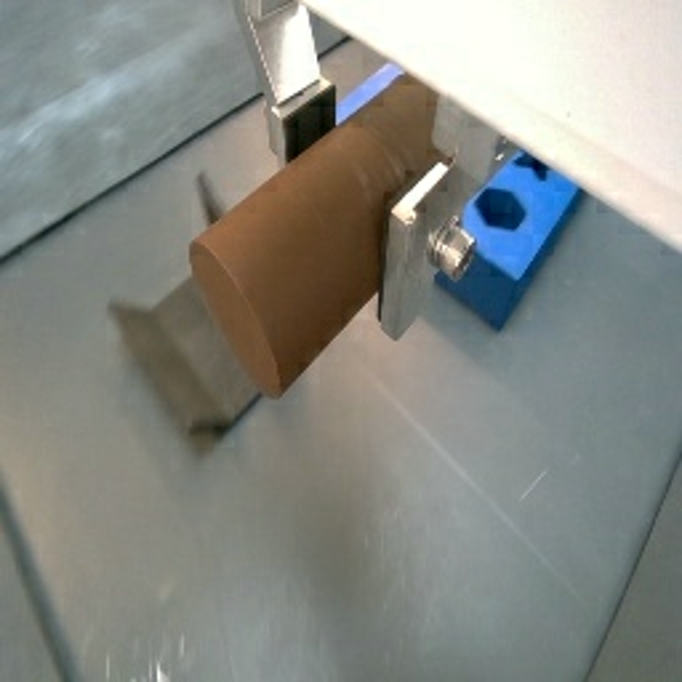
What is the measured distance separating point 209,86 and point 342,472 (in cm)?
39.4

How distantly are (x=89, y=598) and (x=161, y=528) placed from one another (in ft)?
0.170

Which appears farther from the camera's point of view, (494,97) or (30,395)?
(30,395)

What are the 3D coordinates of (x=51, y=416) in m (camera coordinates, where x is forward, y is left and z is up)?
(0.328, 0.224, -0.046)

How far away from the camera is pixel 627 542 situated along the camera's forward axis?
276 millimetres

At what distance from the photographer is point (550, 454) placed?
30.6cm

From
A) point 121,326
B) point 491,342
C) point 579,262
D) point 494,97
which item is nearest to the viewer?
point 494,97

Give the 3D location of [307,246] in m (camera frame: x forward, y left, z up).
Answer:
(0.104, 0.006, 0.018)

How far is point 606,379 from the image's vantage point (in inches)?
13.12

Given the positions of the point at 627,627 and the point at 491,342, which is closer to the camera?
the point at 627,627

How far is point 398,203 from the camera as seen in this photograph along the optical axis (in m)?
0.102

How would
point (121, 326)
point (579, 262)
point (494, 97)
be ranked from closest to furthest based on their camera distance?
point (494, 97)
point (121, 326)
point (579, 262)

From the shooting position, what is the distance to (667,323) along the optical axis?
357 mm

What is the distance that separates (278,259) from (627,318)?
14.76 inches

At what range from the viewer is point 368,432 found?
0.317 metres

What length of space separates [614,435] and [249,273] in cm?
32.1

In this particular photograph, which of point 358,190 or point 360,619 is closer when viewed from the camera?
point 358,190

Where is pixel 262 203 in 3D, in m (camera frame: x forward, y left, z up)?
(0.108, 0.018, 0.027)

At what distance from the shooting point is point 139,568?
0.904ft

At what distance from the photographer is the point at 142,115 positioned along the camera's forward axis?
463 millimetres

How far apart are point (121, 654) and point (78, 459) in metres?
0.115

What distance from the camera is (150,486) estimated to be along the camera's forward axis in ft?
0.988

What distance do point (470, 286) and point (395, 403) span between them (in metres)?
0.103
